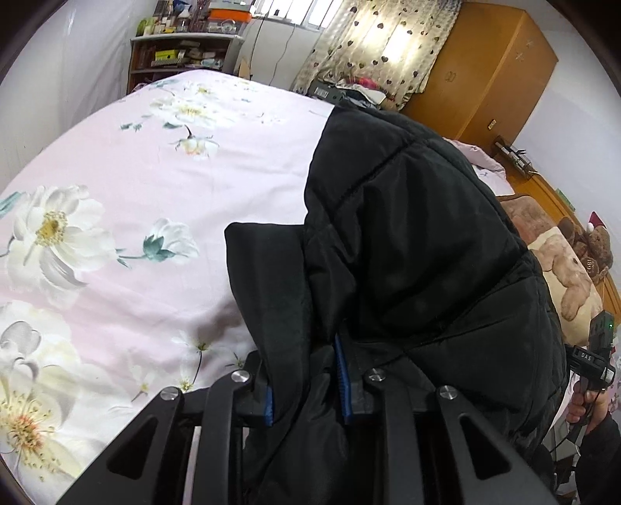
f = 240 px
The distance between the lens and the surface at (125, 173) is 22.7 centimeters.
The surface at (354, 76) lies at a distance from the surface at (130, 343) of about 197.9 centimeters.
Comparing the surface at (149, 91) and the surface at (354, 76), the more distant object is the surface at (354, 76).
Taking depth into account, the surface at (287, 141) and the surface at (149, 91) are 40.3 centimeters apart.
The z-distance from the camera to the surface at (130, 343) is 14.4 centimeters.
